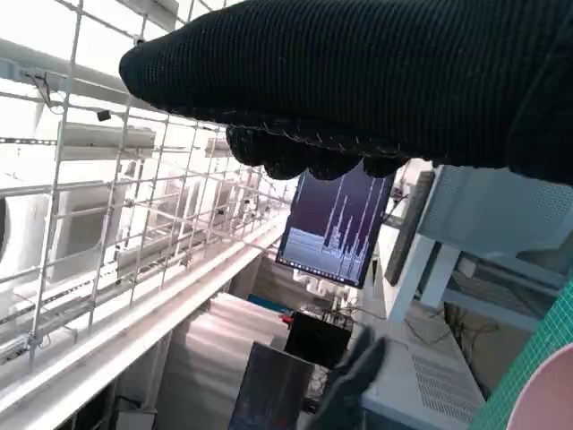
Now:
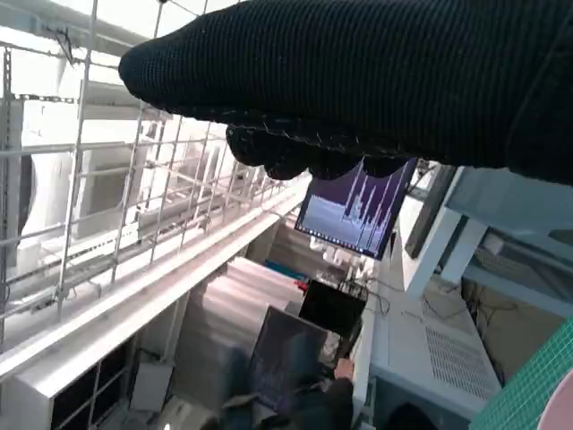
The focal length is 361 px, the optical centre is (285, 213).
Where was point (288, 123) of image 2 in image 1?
on the gripper
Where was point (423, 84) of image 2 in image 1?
on the gripper
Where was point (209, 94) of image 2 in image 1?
on the gripper
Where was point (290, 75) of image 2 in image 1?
on the gripper
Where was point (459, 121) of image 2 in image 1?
on the gripper
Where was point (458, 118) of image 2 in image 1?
on the gripper
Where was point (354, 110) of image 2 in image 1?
on the gripper
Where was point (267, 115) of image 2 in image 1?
on the gripper
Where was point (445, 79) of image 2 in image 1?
on the gripper
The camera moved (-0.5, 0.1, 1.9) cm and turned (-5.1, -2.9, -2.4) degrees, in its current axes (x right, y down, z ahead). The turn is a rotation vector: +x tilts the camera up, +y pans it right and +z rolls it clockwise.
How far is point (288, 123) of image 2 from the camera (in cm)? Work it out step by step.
In image 1: it moves with the camera, so can't triangulate
Depth ≈ 6.7 cm
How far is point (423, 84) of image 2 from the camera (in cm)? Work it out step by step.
In image 1: it moves with the camera, so can't triangulate
Depth ≈ 5.5 cm
